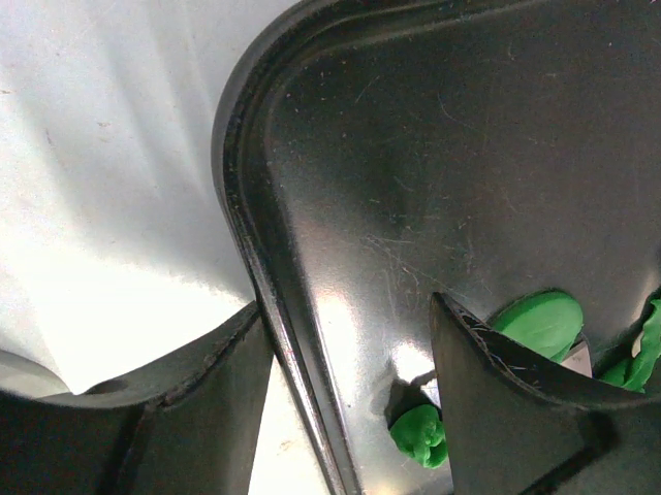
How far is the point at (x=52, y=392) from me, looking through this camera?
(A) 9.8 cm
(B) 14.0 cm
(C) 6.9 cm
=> (B)
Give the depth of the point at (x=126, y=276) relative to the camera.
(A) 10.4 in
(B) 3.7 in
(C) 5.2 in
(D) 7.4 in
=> (C)
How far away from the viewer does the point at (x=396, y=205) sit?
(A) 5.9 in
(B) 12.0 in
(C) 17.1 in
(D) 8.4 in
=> (A)
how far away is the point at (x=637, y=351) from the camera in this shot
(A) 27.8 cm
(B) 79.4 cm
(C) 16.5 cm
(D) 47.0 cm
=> (A)
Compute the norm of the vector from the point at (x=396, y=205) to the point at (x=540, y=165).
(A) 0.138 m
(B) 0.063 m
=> (B)
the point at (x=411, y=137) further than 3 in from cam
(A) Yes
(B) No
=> (A)
